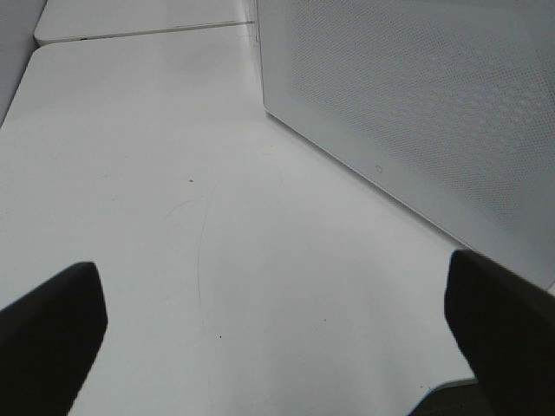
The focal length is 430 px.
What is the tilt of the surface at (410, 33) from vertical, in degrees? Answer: 1°.
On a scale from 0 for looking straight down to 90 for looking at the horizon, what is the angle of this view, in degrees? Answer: 38°.
